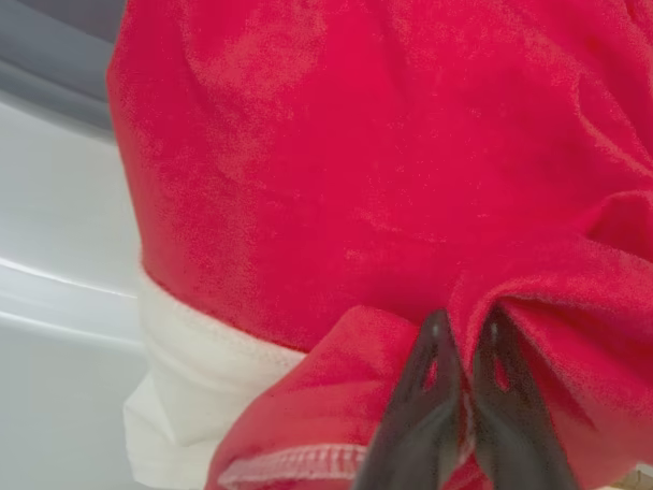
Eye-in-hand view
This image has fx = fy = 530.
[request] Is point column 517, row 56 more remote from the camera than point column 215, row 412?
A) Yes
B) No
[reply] B
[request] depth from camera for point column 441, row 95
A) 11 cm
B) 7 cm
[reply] A
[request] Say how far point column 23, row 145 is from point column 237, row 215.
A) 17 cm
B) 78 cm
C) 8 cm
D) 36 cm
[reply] C
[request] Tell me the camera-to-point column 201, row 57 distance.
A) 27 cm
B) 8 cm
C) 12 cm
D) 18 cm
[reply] C
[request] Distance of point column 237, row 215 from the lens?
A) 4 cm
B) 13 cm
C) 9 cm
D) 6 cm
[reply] B
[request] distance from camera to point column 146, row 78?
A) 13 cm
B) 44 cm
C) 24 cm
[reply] A
